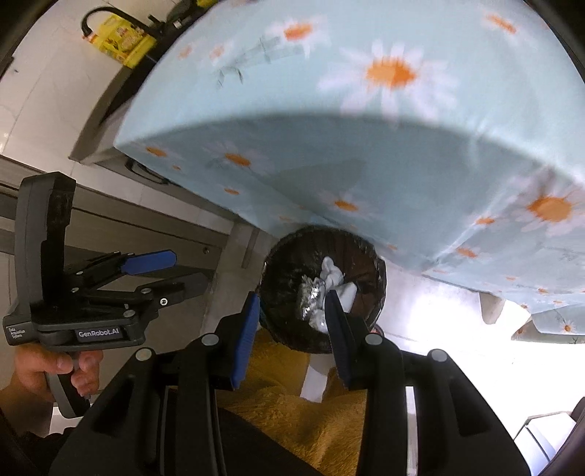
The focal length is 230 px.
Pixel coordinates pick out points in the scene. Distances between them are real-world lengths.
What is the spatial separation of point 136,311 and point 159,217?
2.686 feet

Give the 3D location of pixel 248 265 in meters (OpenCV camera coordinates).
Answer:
(-0.203, 0.109, 1.098)

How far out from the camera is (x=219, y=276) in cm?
116.8

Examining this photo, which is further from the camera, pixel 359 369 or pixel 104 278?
pixel 104 278

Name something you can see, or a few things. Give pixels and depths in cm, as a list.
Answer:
- light blue daisy cloth [365,146]: 8.7 cm
- black liner [277,289]: 47.4 cm

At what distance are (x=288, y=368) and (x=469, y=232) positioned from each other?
38.6 cm

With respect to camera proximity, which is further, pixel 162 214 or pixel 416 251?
pixel 162 214

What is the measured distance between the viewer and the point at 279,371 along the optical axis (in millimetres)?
365

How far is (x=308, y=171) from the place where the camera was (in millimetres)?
142

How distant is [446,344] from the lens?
0.687 meters

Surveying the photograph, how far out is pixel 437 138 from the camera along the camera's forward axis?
0.061 m

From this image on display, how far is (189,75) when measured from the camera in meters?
0.135

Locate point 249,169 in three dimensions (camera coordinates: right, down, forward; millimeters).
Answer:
(-34, -61, 179)

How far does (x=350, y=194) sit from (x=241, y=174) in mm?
106

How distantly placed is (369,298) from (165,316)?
0.963m

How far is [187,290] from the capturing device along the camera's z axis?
0.146 m

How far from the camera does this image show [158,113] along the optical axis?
0.142 m

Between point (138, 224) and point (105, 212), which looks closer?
point (105, 212)
